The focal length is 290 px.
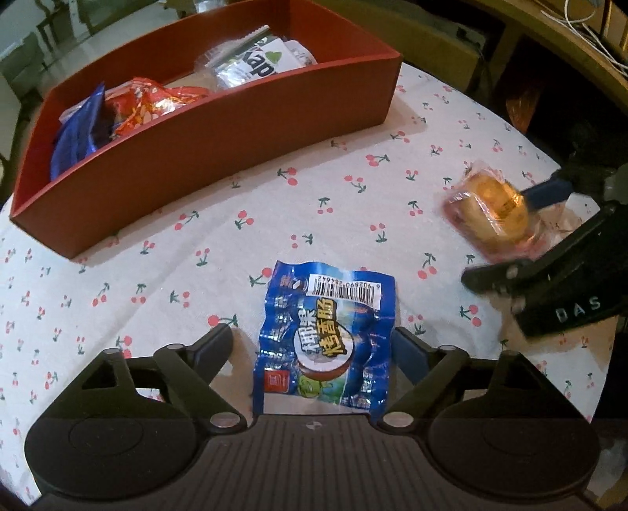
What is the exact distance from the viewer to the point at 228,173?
0.189 meters

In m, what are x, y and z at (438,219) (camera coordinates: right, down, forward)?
(0.084, -0.033, 0.186)

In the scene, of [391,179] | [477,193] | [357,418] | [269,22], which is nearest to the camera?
[357,418]

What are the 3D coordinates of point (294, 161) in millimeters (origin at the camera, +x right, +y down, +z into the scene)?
(-15, -75, 200)

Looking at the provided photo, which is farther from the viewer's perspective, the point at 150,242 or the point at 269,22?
the point at 269,22

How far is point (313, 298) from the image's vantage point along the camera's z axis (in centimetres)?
15.0

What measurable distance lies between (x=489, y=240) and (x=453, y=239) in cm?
2.7

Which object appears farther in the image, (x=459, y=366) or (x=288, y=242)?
(x=288, y=242)

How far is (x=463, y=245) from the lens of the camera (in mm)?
179

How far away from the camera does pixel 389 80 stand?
17.1 cm

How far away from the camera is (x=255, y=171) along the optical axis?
0.196 metres

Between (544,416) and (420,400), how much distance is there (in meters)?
0.035

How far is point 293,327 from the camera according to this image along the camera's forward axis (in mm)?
144

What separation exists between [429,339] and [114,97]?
290 mm

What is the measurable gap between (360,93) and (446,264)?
12.7 cm

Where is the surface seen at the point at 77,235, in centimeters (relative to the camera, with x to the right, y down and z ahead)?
(-16.6, -2.2, 15.5)

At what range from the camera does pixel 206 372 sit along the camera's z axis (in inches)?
4.28

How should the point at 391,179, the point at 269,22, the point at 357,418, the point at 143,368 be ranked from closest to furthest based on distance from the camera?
1. the point at 357,418
2. the point at 143,368
3. the point at 391,179
4. the point at 269,22

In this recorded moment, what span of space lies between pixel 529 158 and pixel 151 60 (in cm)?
39.4

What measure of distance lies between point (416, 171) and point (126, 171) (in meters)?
0.195

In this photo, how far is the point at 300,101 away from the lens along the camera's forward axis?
160 mm

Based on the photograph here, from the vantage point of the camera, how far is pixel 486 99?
283 mm

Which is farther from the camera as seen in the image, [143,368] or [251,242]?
[251,242]
